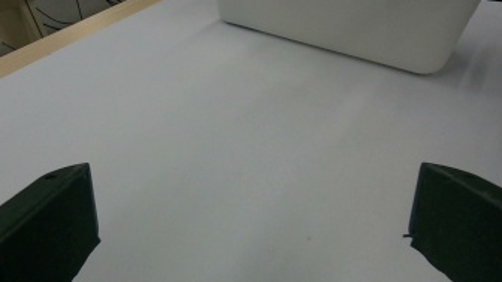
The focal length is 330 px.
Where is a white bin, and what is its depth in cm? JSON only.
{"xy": [386, 17], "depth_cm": 29.8}
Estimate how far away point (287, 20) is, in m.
0.36
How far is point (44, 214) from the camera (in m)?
0.07
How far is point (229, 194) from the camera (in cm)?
23.0
